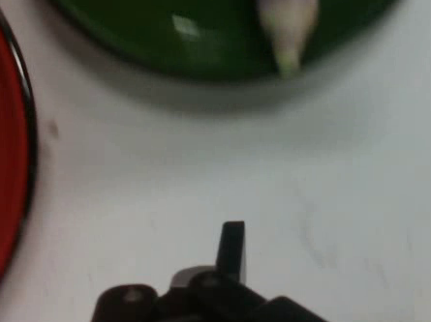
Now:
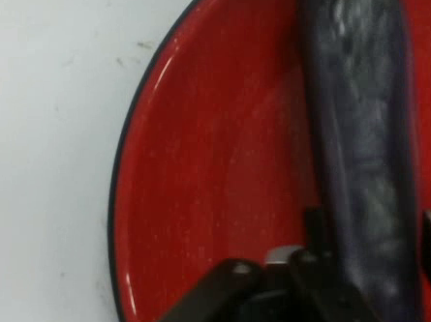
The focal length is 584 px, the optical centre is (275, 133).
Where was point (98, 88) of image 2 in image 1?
out of view
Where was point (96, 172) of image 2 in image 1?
out of view
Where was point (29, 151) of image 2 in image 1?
out of view
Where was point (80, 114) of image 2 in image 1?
out of view
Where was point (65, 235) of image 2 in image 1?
out of view
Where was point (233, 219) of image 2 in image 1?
out of view
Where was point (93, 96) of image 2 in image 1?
out of view
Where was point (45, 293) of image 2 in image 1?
out of view
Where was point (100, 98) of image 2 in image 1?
out of view
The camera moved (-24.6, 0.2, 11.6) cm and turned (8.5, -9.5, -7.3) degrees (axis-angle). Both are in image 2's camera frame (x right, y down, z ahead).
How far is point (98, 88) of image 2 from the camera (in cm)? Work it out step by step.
Same point in image 1: out of view, so can't triangulate
Estimated depth ~ 26.7 cm
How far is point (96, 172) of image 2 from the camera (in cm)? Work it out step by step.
Same point in image 1: out of view, so can't triangulate
Estimated depth ~ 26.0 cm
